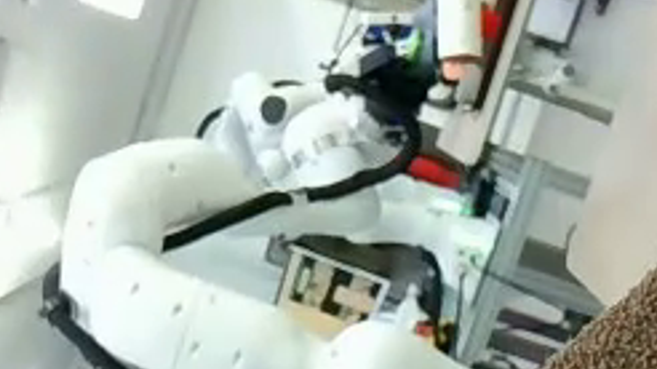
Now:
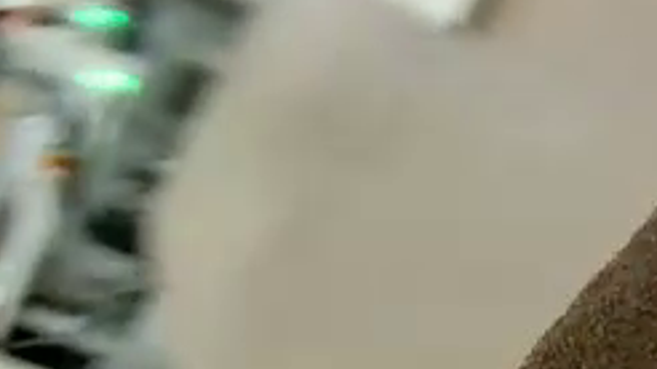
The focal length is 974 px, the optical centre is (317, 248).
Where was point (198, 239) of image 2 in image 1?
[635, 227]
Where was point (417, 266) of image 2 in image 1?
out of view
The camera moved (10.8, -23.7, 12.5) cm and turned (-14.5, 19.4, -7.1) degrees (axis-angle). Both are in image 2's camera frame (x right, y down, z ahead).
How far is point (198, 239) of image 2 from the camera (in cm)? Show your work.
In image 1: (635, 227)
Lens distortion: too large to triangulate
Depth by eye ~ 83.2 cm
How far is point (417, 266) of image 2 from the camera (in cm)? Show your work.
In image 1: out of view, so can't triangulate
Depth by eye ~ 48.4 cm
